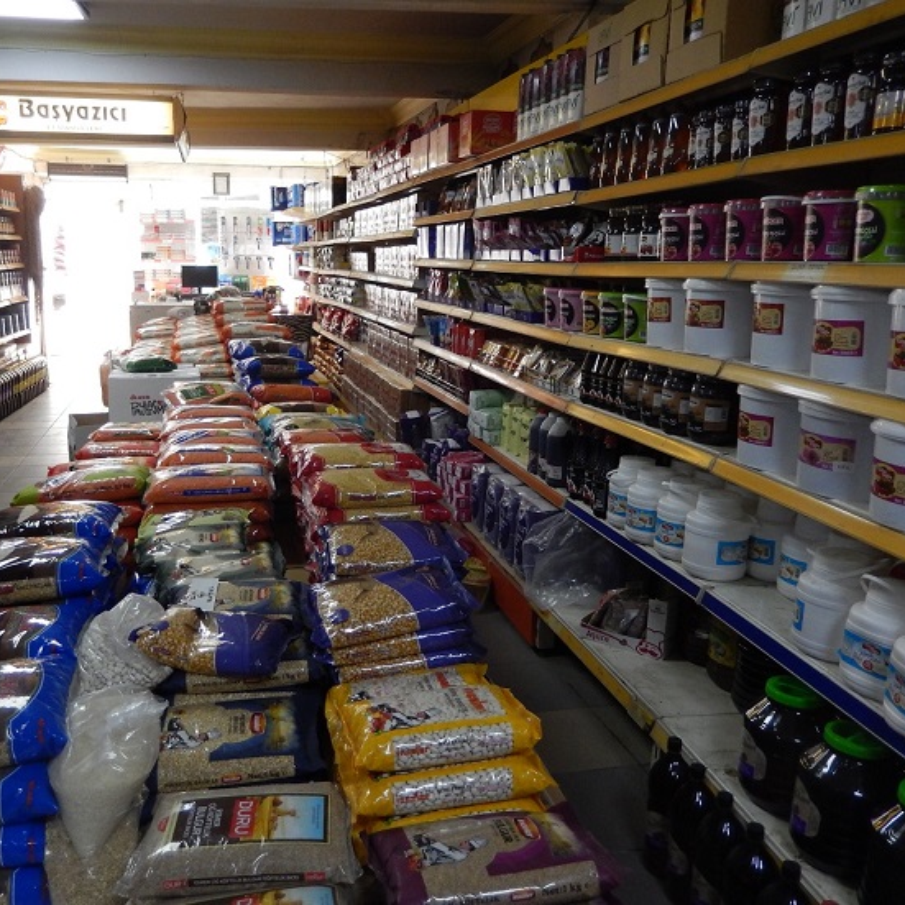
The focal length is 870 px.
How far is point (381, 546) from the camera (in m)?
2.244
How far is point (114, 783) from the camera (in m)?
1.757
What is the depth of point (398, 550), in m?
2.244
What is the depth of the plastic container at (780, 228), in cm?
226.6
